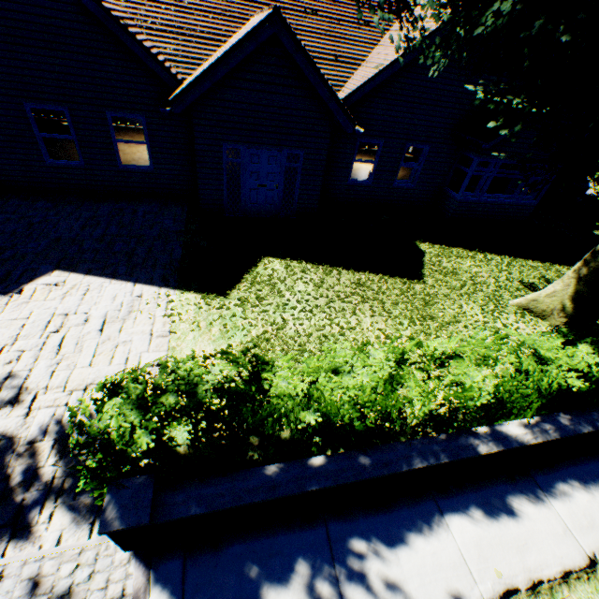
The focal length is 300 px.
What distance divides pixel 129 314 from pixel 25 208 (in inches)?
240

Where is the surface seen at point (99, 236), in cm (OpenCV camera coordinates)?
(-556, -176, 834)

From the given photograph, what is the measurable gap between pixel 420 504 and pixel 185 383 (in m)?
3.64

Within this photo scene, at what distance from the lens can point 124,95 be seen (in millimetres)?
8625

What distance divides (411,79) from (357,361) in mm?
10505

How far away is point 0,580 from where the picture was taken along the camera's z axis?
3172 millimetres

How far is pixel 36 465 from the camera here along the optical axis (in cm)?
401

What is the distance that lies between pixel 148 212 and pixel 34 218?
9.71 ft

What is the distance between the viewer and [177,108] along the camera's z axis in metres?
7.72

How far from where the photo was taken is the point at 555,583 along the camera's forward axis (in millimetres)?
3725

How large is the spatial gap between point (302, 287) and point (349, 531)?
5.18 m

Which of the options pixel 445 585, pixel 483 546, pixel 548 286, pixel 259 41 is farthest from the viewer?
pixel 548 286

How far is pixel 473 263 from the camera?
10.1m

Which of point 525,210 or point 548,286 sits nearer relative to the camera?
point 548,286

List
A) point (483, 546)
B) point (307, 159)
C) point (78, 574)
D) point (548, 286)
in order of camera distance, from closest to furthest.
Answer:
point (78, 574) → point (483, 546) → point (548, 286) → point (307, 159)

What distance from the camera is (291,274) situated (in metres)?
8.09

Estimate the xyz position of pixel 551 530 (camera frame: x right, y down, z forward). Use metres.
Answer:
(3.52, 3.22, 4.18)

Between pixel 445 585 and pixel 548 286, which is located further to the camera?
pixel 548 286

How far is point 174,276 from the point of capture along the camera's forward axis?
7.44 metres

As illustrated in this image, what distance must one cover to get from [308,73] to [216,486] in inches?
365

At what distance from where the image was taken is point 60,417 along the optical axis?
4516 millimetres

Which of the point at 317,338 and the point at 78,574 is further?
the point at 317,338

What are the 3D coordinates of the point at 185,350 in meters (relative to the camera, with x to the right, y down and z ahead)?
(-2.20, 0.98, 5.78)
